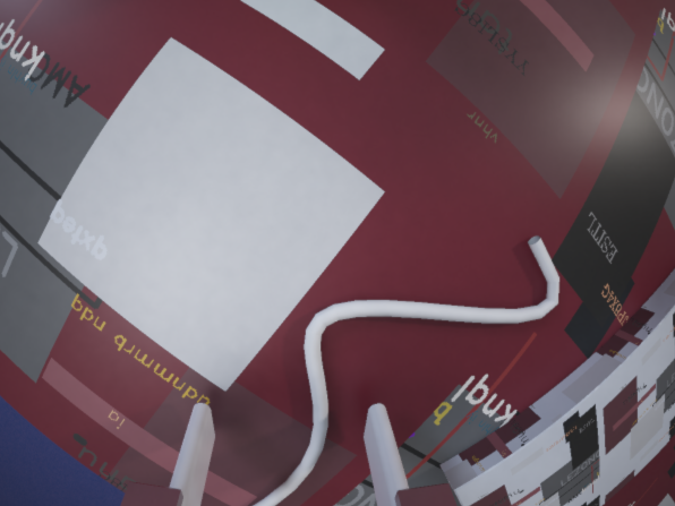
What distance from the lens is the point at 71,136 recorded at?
0.392 feet

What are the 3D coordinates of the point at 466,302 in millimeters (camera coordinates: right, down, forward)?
(56, 21, 154)

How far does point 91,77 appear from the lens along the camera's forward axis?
11.7 cm

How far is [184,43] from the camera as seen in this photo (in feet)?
0.398

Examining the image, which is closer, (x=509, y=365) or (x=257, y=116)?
(x=257, y=116)

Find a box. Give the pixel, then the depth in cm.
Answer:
(596,417), 15.4 cm

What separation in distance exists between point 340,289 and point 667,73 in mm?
255

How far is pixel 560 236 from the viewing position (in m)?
0.157

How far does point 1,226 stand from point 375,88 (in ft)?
0.571

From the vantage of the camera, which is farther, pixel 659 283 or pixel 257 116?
pixel 659 283

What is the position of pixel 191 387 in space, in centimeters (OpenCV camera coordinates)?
(-6.0, 5.8, 14.2)

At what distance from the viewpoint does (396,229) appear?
144 mm

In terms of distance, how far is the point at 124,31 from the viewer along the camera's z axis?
0.381 ft

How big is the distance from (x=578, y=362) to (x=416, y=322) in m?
0.107

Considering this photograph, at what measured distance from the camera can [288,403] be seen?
0.489 feet

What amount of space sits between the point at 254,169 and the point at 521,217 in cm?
11.5

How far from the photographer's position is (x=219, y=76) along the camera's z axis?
126mm
